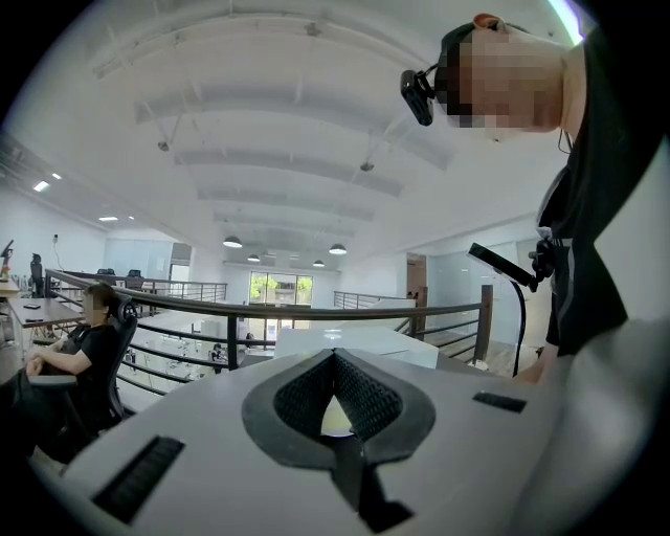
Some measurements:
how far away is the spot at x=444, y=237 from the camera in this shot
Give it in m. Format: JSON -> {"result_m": 2.724}
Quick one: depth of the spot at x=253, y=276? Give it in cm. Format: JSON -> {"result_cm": 670.0}
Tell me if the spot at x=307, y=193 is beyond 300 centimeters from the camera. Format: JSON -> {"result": true}
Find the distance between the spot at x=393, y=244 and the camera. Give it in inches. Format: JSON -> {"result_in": 163.4}
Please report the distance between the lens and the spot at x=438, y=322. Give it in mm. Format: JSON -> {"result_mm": 4652}
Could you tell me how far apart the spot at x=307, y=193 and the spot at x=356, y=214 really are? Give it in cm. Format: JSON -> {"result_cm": 172.2}
